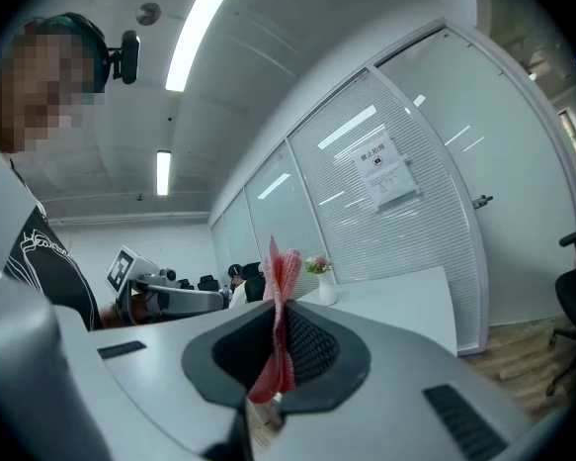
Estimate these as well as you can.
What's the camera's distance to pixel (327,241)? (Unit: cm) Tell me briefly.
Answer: I'd estimate 141.4 cm.
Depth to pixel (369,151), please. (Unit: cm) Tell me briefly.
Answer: About 104.6 cm from the camera.
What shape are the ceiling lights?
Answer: They are long, narrow rectangles.
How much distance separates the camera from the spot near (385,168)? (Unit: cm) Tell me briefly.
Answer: It's about 97.3 cm away.
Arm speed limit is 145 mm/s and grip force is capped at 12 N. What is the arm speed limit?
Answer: The arm speed limit is 145 mm/s.
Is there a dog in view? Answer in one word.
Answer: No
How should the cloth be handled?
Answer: Grip gently, avoid snagging it.
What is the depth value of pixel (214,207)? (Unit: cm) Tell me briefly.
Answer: That's 372.3 cm.
